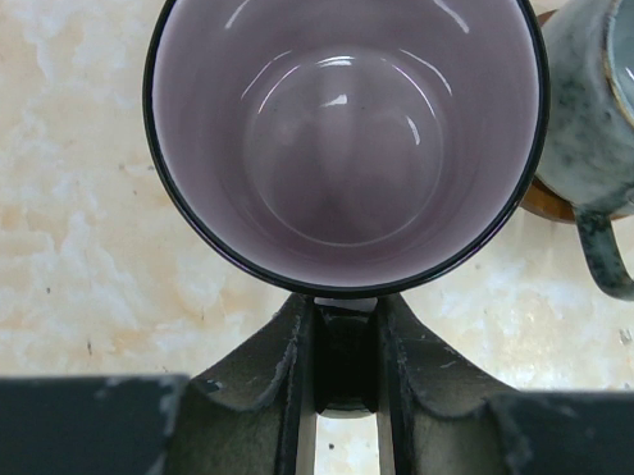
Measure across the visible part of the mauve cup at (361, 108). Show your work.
Real size ≈ 8.6 cm
Edge pixels: (144, 108), (547, 108)
Apparent size = 547 - 144 = 403 px
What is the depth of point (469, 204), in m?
0.126
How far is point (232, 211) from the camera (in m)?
0.131
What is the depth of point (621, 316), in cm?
25.0
